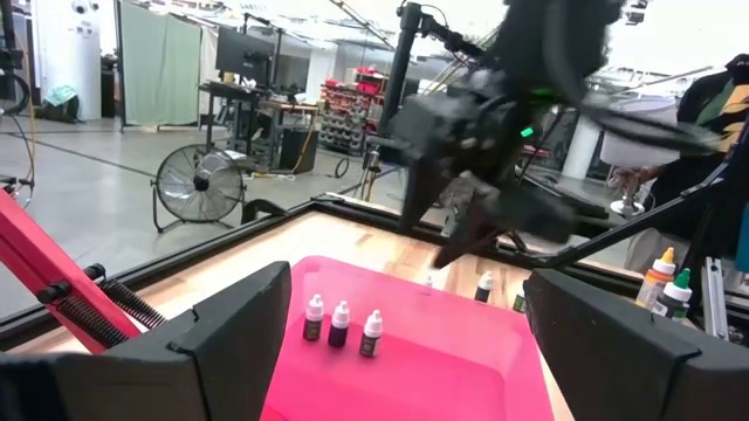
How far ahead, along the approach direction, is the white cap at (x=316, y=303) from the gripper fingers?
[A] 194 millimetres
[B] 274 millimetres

B

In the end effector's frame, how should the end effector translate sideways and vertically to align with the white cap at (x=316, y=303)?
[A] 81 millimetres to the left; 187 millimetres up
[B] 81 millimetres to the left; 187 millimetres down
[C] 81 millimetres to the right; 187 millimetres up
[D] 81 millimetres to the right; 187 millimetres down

B

